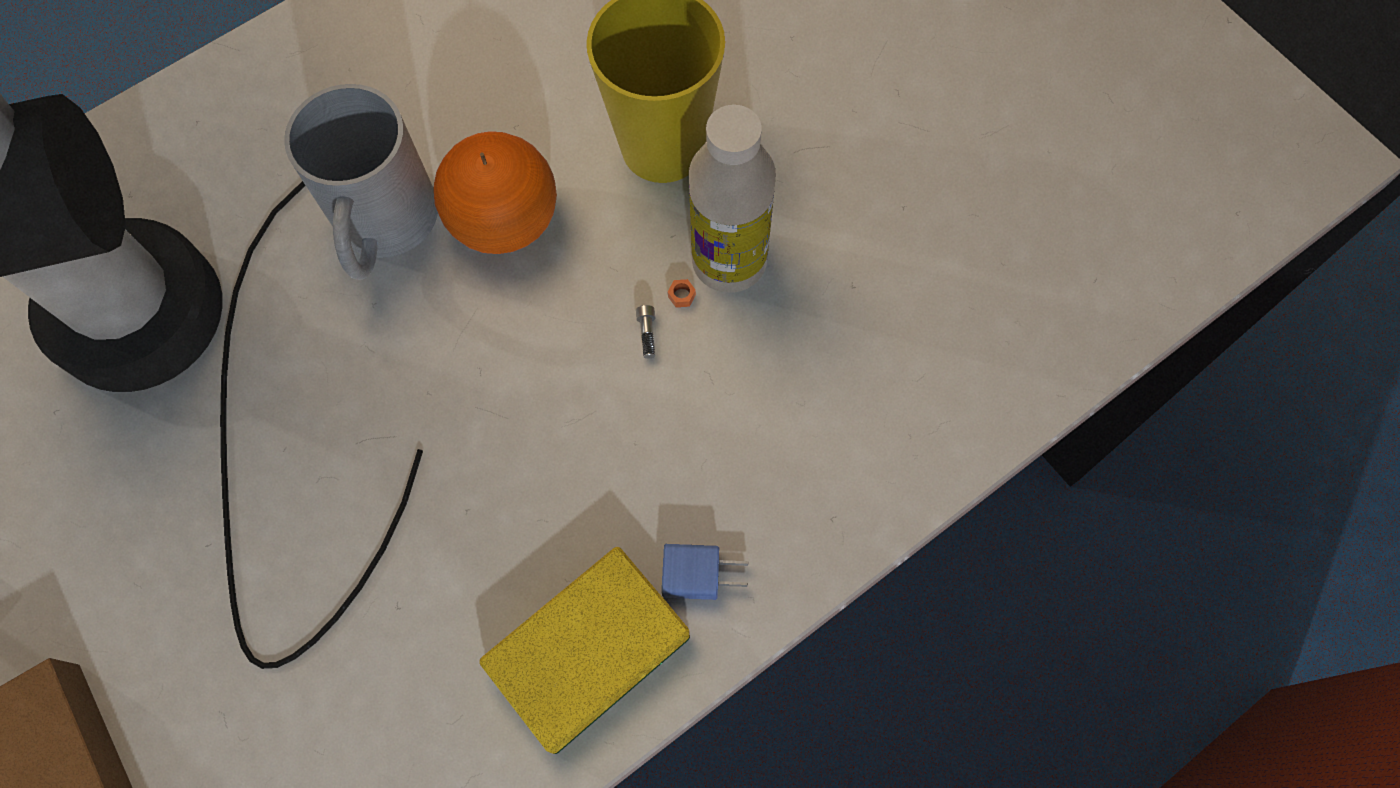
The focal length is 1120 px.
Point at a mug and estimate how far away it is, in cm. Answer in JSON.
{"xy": [351, 149], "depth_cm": 74.4}
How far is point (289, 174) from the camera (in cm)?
77.5
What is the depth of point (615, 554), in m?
0.656
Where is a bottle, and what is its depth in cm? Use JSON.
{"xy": [731, 201], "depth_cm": 63.5}
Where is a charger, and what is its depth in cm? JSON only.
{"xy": [694, 571], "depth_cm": 65.9}
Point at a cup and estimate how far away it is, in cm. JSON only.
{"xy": [657, 66], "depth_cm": 74.6}
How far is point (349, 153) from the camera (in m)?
0.746
